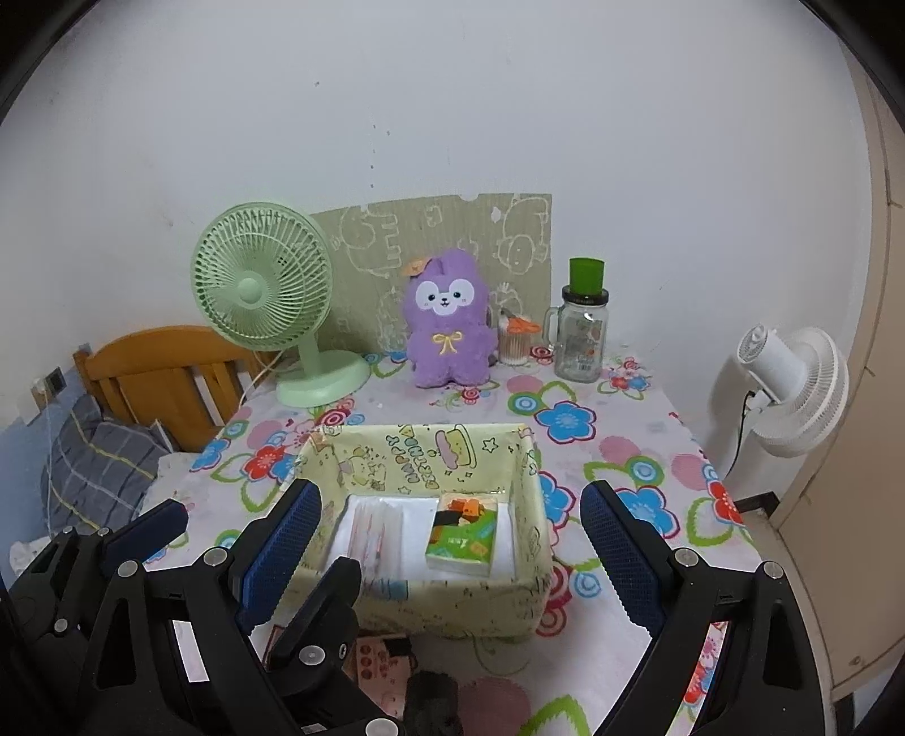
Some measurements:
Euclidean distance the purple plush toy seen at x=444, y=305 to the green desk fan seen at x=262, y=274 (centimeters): 26.9
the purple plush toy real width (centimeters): 12.2
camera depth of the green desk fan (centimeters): 37.3
